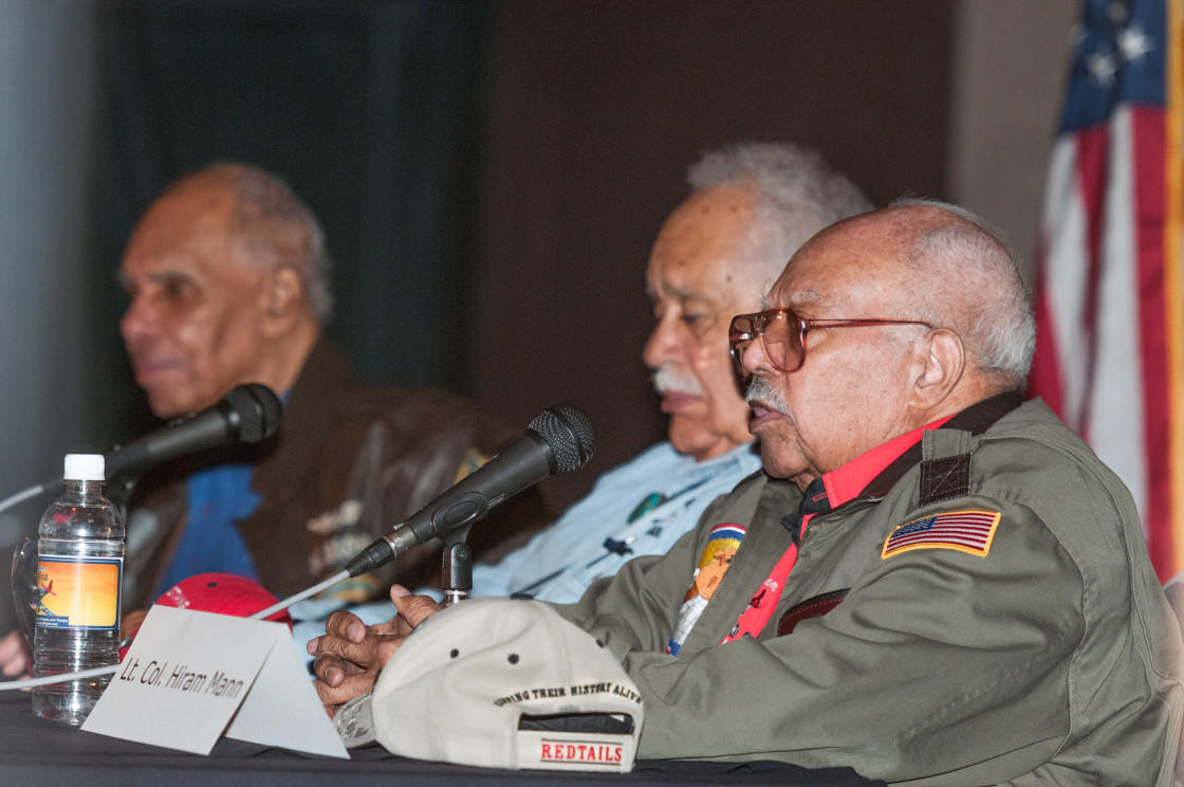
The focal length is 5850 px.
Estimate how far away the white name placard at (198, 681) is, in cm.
427.4
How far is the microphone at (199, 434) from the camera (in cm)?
477.6
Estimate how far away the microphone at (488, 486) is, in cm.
445.9
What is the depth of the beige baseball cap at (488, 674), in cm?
422.3
